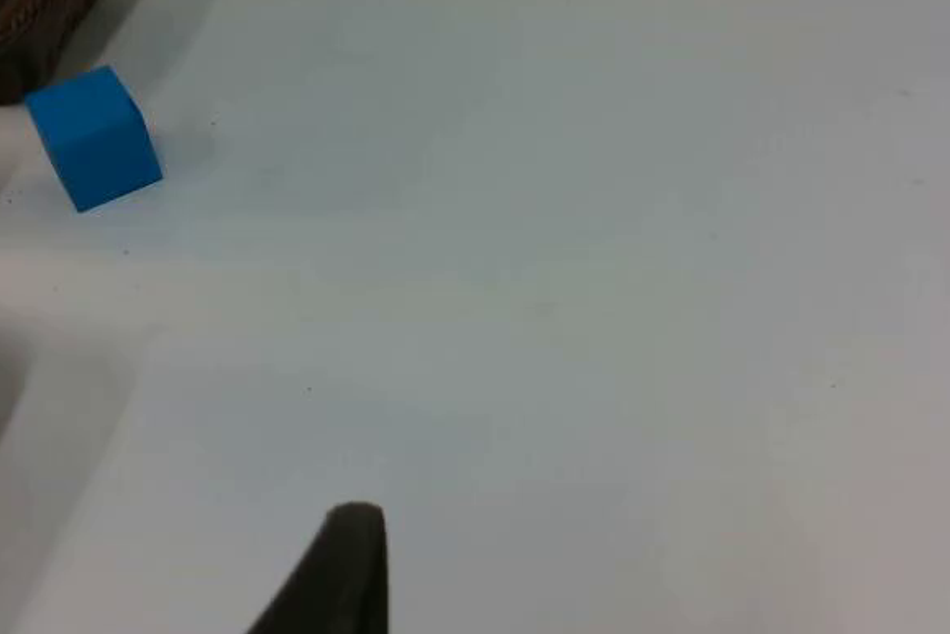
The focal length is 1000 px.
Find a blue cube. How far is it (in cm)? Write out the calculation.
Position in the image: (87, 117)
Edge pixels: (72, 80), (119, 196)
Apparent size = sqrt((119 - 72)**2 + (196 - 80)**2) = 125 px
Physical size ~ 6.6 cm
Distance = focal length * physical size / apparent size = 1000 * 6.6 / 125 = 52.8 cm
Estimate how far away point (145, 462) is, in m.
0.45
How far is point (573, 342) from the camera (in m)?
0.48
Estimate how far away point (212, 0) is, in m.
0.67
